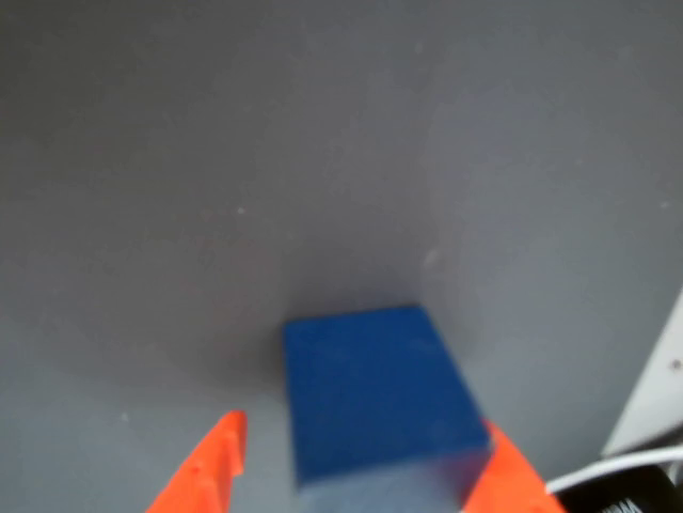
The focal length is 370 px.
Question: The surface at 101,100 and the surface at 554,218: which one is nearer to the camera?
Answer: The surface at 101,100

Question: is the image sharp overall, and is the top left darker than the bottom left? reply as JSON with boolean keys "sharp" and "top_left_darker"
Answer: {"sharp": false, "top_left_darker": true}

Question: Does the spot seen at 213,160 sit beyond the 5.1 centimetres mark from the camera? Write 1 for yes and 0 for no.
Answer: 1

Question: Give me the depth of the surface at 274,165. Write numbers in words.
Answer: Ten centimetres

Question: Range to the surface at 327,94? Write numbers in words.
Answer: Nine centimetres

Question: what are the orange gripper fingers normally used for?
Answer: They're used to grasp and hold objects.

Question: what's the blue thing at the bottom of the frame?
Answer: a block

